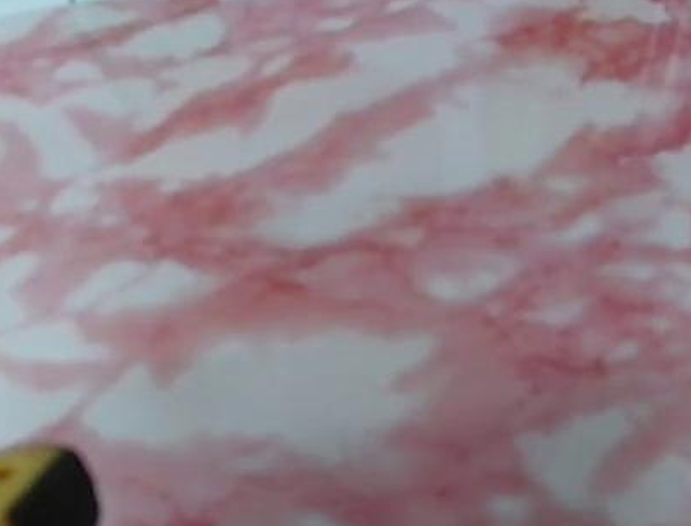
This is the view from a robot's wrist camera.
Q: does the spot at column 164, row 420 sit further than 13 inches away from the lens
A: no
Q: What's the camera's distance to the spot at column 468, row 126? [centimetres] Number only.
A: 29.4
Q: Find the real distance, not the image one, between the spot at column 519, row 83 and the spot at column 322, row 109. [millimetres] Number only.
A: 90
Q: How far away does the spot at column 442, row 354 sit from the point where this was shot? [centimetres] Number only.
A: 22.3
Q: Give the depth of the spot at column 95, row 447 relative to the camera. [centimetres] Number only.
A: 20.7
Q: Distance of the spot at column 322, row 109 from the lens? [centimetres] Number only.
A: 30.6
